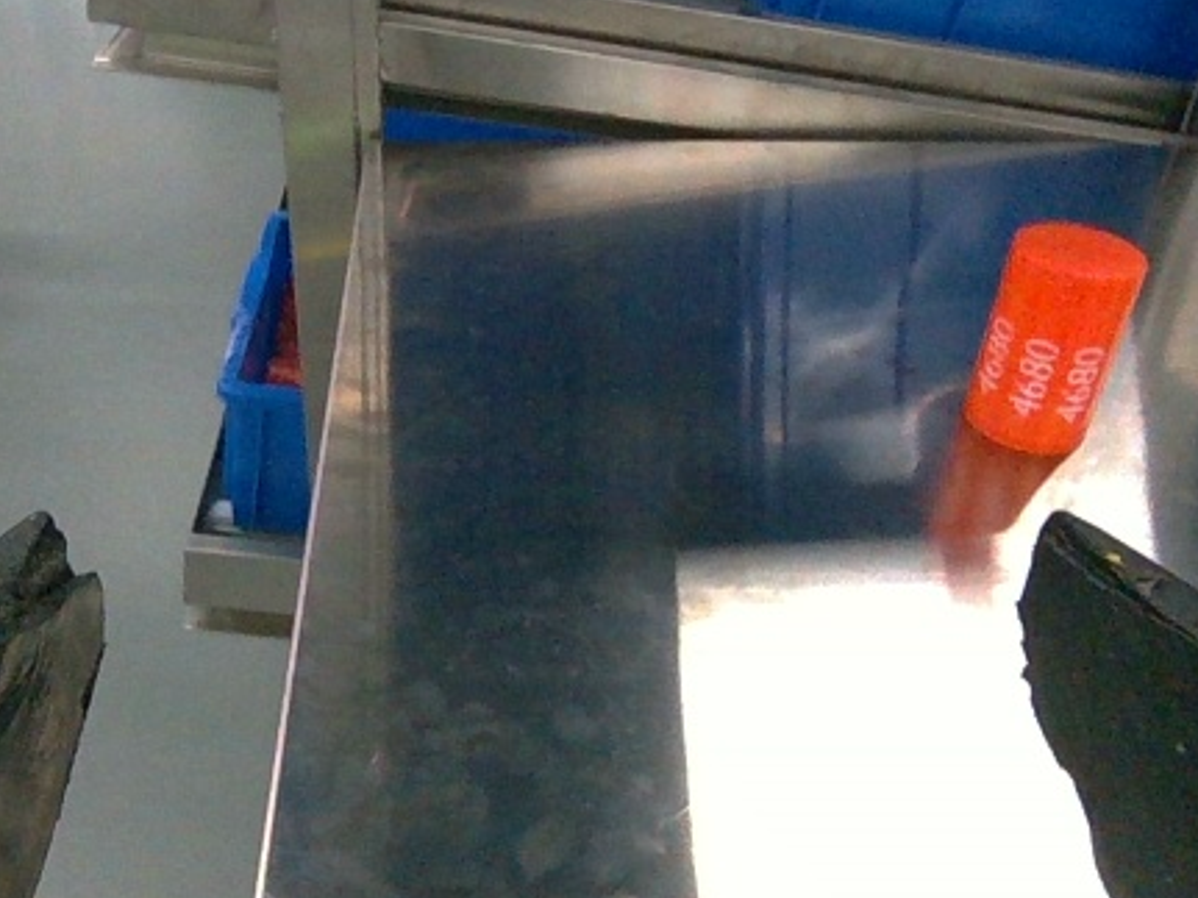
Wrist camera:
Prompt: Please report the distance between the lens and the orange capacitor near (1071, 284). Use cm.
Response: Approximately 41.4 centimetres

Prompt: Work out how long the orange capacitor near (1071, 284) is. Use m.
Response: Approximately 0.092 metres

